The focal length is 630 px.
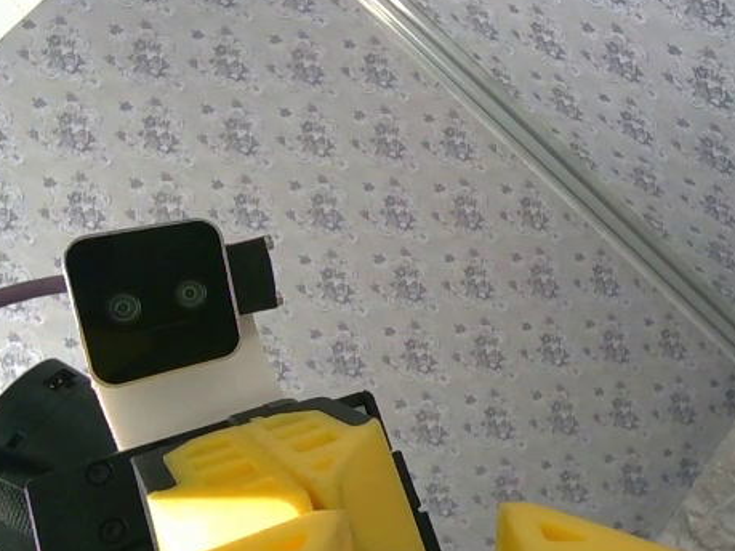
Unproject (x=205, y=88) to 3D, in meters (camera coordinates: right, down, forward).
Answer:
(-0.183, -0.213, 0.737)

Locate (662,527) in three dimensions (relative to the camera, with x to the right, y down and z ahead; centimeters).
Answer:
(38.6, 33.0, 77.6)

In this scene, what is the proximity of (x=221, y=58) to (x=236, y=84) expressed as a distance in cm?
3.3

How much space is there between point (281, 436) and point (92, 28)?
71.3 cm

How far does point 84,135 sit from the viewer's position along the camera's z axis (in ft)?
2.335

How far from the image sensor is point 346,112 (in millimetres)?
760

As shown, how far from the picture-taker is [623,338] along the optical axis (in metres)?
0.789

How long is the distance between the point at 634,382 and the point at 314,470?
76.6 centimetres

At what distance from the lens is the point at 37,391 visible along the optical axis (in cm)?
23.9

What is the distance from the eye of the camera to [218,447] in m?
0.147

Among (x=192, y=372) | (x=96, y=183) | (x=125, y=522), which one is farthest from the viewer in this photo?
(x=96, y=183)

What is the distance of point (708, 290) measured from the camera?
30.68 inches

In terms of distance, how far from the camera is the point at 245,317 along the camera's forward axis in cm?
19.6

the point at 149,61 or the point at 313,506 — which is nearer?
the point at 313,506

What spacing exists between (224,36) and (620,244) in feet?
1.797

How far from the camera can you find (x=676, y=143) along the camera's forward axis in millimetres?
615

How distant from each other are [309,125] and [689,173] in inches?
16.85

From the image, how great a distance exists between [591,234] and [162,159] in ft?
1.738

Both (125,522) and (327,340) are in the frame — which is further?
(327,340)

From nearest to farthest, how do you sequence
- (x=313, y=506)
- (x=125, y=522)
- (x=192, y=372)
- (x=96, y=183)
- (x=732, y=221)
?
(x=313, y=506) < (x=125, y=522) < (x=192, y=372) < (x=732, y=221) < (x=96, y=183)

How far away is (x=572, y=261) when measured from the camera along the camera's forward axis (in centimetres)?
78.7

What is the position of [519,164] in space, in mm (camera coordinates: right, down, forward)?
(194, -141, 787)
